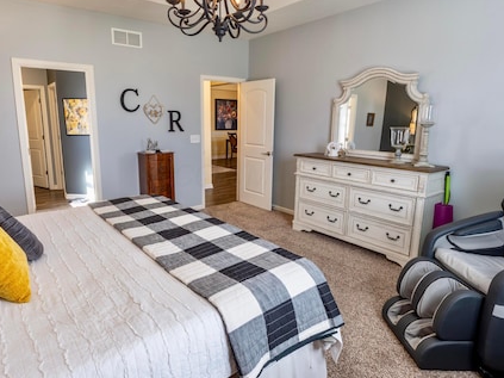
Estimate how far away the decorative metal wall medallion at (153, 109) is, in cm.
409.4
